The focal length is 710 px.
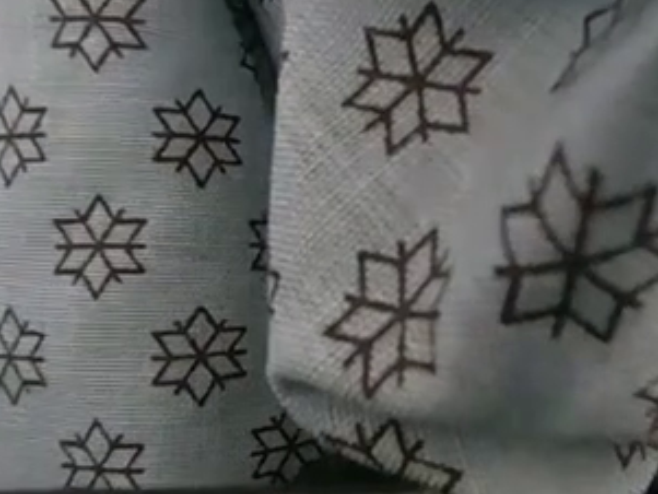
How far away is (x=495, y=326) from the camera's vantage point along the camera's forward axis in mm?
57

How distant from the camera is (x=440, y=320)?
0.193ft

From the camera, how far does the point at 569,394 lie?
57 millimetres

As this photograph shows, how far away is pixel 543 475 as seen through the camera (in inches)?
2.27

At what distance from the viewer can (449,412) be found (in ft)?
0.194

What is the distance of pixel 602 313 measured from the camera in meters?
0.055

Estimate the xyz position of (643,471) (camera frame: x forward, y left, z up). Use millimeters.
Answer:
(56, -26, -19)

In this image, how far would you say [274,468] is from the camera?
95 millimetres

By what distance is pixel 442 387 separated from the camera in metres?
0.059

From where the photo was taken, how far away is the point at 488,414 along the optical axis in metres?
0.058
